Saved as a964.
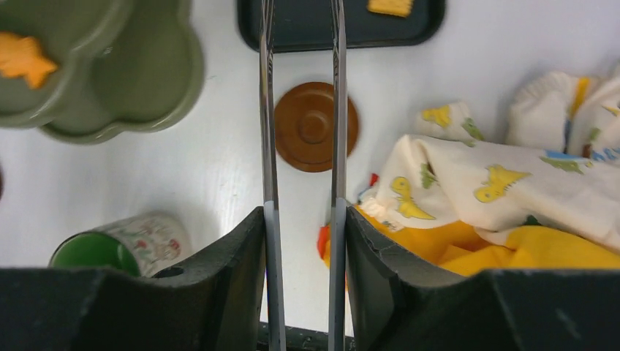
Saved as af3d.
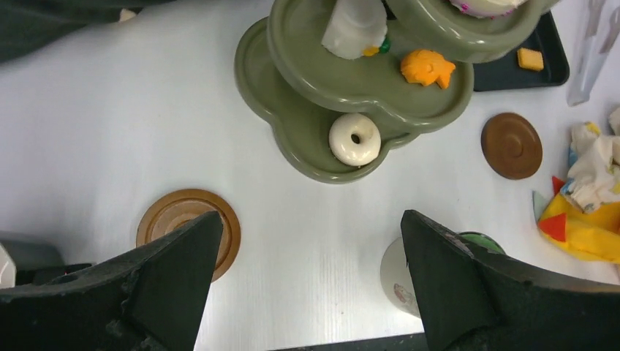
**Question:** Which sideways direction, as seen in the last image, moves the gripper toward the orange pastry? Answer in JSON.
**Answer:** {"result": "right"}

